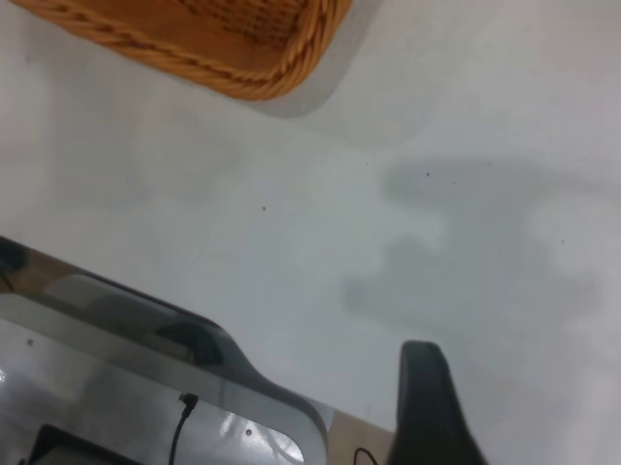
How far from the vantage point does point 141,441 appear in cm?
76.6

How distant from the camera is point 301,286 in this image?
395 millimetres

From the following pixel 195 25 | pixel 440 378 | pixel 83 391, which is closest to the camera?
pixel 440 378

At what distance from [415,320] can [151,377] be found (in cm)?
48.4

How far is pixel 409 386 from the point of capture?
104 mm

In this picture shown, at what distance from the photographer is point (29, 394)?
2.574 ft

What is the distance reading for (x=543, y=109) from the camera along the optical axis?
0.37 meters

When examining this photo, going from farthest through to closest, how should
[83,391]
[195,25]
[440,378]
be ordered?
[83,391], [195,25], [440,378]

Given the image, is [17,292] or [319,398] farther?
[17,292]

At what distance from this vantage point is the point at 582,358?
37.8cm

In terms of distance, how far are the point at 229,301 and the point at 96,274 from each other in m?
0.10

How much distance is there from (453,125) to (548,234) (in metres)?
0.09

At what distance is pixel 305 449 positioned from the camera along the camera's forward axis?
0.77m

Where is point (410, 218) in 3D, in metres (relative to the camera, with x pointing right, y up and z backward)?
(0.068, 0.012, -0.382)

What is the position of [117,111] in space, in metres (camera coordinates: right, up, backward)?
(-0.125, 0.084, -0.398)

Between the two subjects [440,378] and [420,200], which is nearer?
[440,378]

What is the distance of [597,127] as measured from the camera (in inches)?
14.36

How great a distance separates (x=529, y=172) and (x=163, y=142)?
0.24m

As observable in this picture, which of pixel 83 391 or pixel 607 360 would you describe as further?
pixel 83 391

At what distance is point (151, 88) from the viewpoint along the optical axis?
39.4cm

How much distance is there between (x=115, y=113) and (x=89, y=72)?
3.2 cm

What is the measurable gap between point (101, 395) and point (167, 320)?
12.8cm

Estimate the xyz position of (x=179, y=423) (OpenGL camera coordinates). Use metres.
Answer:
(-0.152, -0.225, -0.714)
